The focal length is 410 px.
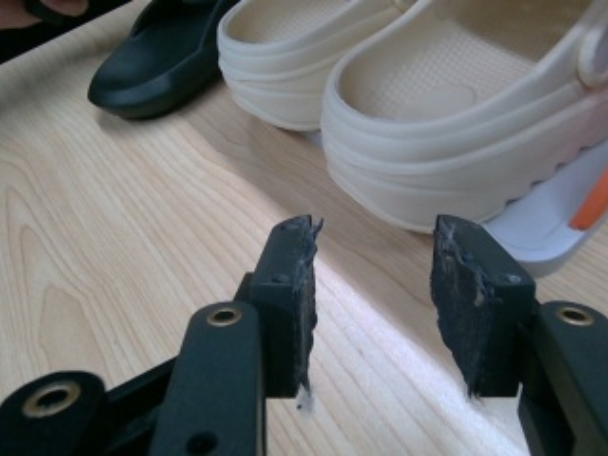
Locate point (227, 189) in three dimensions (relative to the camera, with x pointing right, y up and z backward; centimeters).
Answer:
(-4.3, 2.2, -23.9)

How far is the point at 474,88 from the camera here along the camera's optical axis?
0.580 ft

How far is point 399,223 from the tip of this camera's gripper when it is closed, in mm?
58

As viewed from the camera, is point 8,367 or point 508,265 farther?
point 8,367

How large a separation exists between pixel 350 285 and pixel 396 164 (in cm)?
6.1

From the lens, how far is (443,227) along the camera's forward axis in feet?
0.324

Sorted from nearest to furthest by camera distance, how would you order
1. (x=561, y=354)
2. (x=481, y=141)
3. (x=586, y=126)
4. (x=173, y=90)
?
(x=561, y=354), (x=481, y=141), (x=586, y=126), (x=173, y=90)

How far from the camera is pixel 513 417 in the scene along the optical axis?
0.133 meters

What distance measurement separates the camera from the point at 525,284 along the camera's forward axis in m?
0.070

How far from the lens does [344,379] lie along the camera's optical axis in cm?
15.7

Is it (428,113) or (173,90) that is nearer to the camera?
(428,113)

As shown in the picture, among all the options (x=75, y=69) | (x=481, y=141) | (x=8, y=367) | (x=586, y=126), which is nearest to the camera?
(x=481, y=141)

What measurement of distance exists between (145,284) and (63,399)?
0.159 meters

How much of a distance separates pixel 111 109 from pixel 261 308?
271 millimetres

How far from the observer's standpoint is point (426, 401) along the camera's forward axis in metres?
0.144

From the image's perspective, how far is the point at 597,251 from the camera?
0.160m

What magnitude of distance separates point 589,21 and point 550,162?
5.2 centimetres

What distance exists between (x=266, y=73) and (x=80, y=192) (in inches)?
5.88

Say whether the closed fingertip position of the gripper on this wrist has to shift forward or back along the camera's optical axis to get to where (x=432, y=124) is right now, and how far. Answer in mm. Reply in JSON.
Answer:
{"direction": "forward", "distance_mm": 25}

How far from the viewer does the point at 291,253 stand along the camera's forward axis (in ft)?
0.280

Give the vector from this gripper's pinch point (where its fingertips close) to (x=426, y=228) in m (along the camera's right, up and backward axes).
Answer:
(0.031, 0.006, -0.052)

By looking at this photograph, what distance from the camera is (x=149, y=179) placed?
0.861 ft

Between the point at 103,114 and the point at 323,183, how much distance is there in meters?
0.200

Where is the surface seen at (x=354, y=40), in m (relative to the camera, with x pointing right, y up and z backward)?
(0.025, 0.092, -0.202)

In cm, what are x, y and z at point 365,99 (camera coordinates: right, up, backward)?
(2.7, 5.6, -17.7)

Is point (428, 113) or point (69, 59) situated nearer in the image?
point (428, 113)

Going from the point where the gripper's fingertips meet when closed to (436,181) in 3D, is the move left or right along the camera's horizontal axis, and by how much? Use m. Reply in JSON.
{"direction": "right", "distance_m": 0.029}
